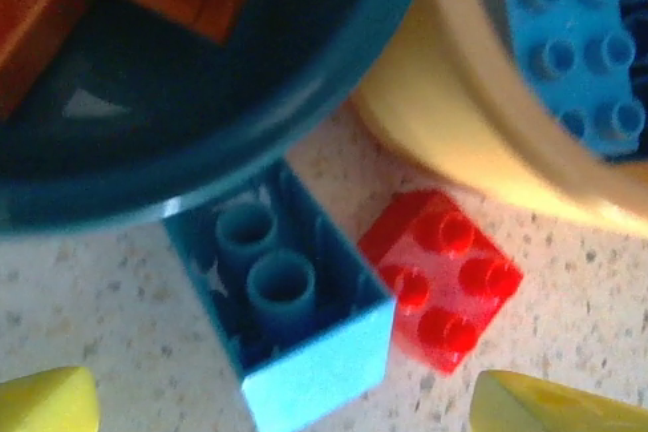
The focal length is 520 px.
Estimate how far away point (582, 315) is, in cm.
15.0
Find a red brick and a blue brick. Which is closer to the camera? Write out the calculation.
Red brick: pixel (438, 277), depth ~ 11.6 cm
Blue brick: pixel (290, 328), depth ~ 9.5 cm
Compare the depths: 9.5 < 11.6
Answer: blue brick
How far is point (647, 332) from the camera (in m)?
0.155
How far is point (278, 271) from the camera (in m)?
0.102
